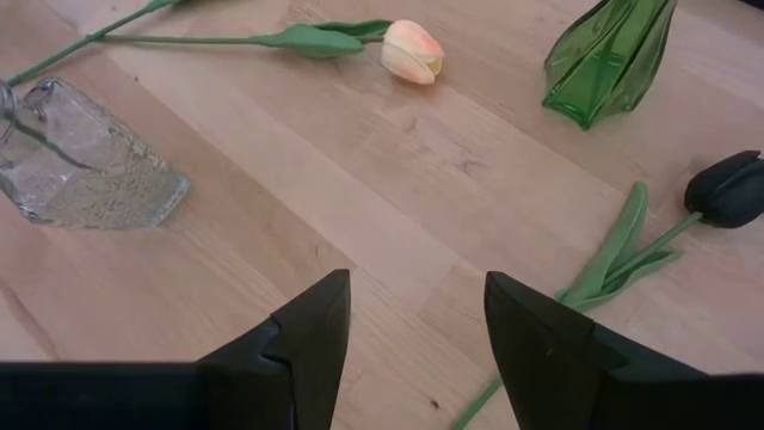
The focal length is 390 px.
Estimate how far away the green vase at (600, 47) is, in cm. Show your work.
True span ≈ 5.6 cm
Edge pixels: (568, 28), (653, 79)
Span in pixels = √((653 - 568)² + (79 - 28)²) = 99 px
Depth = focal length × true span / span in pixels = 390 × 5.6 / 99 = 22.1 cm
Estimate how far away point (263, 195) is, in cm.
28.3
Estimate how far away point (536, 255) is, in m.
0.242
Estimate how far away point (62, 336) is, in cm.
28.3
